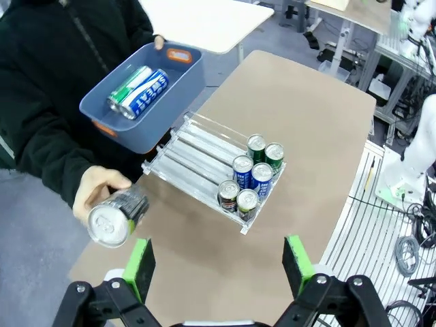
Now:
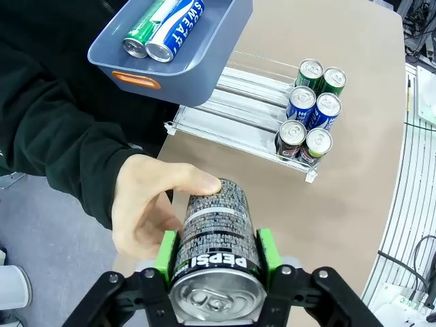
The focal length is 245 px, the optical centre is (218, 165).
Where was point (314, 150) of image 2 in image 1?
[242, 206]
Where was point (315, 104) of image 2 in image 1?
[250, 170]
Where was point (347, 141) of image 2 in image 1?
[285, 206]
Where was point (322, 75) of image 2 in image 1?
[264, 149]
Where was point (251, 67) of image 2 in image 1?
[221, 133]
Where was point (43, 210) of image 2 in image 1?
[31, 213]
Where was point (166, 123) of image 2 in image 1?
[143, 164]
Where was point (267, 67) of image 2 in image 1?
[234, 135]
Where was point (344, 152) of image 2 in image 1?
[280, 214]
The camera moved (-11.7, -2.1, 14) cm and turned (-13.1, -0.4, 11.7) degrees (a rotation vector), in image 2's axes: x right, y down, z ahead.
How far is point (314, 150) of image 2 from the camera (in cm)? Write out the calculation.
In image 1: (242, 206)
Lens distortion: too large to triangulate
Depth: about 43.2 cm
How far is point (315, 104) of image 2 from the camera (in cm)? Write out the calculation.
In image 1: (250, 170)
Lens distortion: too large to triangulate
Depth: about 44.3 cm
